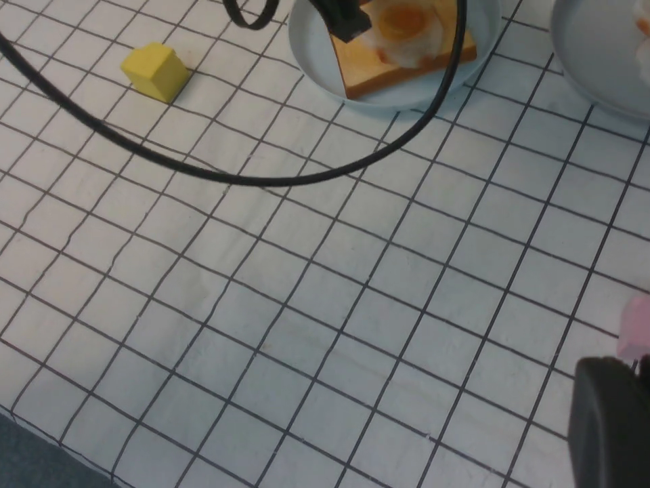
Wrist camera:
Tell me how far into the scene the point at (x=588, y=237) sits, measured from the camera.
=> about 443 millimeters
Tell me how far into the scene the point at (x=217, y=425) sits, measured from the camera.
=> about 442 millimeters
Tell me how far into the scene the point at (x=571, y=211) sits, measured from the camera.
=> about 454 millimeters
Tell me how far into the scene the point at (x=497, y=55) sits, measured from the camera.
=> about 530 millimeters
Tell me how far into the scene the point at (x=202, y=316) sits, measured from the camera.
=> about 480 millimeters
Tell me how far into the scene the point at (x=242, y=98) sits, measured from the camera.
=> about 564 millimeters
